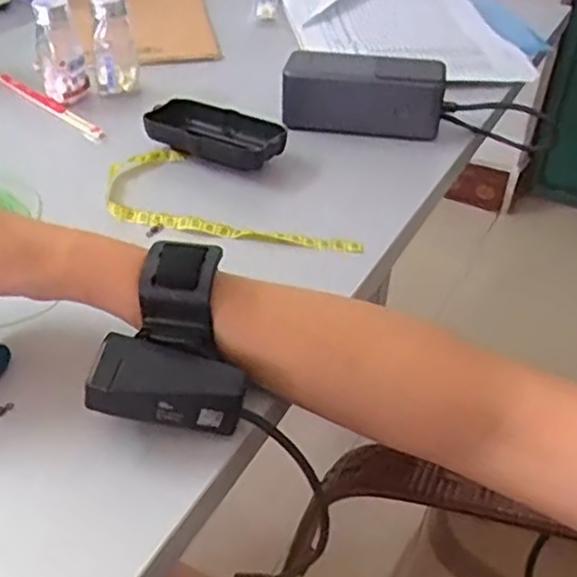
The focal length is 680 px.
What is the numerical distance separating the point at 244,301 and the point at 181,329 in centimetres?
3.3

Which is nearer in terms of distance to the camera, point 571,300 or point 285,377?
point 285,377

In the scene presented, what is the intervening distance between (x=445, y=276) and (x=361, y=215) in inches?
47.87

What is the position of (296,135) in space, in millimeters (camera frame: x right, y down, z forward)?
(6, -119, 533)

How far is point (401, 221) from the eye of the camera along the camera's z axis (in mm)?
572

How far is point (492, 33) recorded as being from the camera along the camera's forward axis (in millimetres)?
652

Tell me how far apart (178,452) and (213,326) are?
61 millimetres

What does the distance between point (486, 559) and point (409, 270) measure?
3.604ft

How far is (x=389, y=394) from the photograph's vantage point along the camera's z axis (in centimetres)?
31.9

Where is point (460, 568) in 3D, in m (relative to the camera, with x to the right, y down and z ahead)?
(0.155, 0.254, 0.616)

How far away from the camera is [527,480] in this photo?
0.31 m

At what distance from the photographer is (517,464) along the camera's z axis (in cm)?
31.0

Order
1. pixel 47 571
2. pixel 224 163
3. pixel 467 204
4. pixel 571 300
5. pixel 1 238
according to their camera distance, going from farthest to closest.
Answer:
pixel 571 300 > pixel 467 204 > pixel 224 163 > pixel 1 238 > pixel 47 571

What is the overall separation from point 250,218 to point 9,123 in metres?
0.22

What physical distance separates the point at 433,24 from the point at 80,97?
1.129ft

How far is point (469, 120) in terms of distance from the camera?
0.55 meters

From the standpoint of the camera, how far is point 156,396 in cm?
30.4

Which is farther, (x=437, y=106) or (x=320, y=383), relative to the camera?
(x=437, y=106)

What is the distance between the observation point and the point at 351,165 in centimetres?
54.6

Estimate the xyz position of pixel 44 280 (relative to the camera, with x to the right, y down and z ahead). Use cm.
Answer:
(-11.6, -0.4, 32.0)

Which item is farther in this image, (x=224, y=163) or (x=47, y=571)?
(x=224, y=163)

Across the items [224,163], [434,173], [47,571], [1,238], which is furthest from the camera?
[434,173]

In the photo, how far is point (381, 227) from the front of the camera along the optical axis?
1.850 feet
